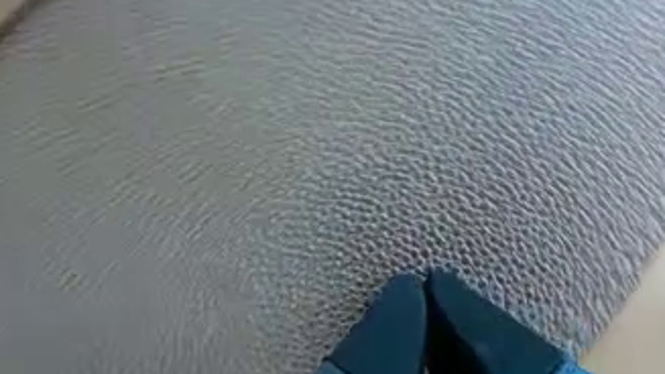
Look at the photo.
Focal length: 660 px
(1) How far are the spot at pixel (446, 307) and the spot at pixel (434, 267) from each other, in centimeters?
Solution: Close to 0.9 cm.
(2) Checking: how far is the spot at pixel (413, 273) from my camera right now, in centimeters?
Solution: Roughly 9.7 cm from the viewpoint.
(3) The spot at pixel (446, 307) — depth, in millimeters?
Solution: The spot at pixel (446, 307) sits about 89 mm away.
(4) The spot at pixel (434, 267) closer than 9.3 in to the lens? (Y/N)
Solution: Y.
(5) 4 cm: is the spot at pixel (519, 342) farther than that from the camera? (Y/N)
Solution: Y.
